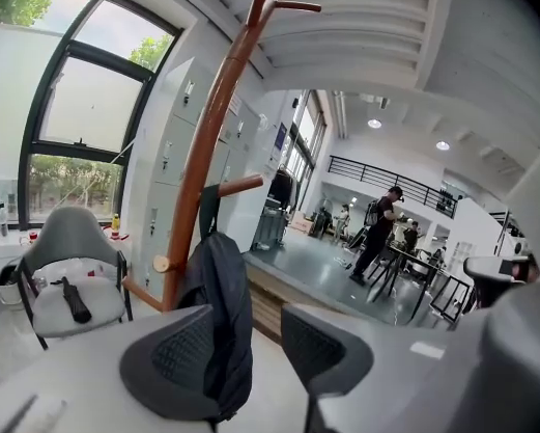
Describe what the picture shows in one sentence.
A wide-angle view of a bright indoor workspace with a wooden coat rack holding a dark garment, a chair by a window, pale lockers, and people near tables in the background.
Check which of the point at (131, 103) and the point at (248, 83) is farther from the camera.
The point at (248, 83)
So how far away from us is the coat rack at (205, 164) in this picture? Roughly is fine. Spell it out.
Nineteen centimetres
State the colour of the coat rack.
Reddish brown
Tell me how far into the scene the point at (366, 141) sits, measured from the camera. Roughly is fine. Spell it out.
Five hundred seventy-eight centimetres
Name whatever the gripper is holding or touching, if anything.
Nothing
